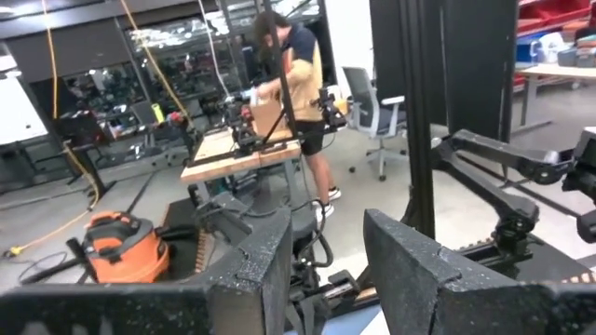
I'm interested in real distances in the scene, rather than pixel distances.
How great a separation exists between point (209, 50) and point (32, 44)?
1.989 metres

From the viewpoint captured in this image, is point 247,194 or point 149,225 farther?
point 247,194

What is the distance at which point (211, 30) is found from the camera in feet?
12.632

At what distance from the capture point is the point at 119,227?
6.514 ft

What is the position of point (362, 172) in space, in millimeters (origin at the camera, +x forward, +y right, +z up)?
(3461, 707, -25)

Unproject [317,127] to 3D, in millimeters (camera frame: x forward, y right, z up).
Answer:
(2027, 108, 291)

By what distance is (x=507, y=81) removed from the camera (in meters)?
2.285

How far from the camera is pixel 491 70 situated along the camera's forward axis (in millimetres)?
2373

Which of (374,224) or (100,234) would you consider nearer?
(374,224)

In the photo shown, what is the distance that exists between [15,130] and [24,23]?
131.1 cm

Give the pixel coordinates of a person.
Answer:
(293, 84)

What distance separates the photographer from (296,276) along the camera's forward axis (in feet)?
1.627

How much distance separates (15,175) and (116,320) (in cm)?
546.2

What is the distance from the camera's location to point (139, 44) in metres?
3.786

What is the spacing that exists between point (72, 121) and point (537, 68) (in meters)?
4.789

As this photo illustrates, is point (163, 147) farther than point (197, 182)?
Yes

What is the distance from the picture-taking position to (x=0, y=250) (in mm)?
2896

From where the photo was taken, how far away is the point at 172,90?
157.77 inches
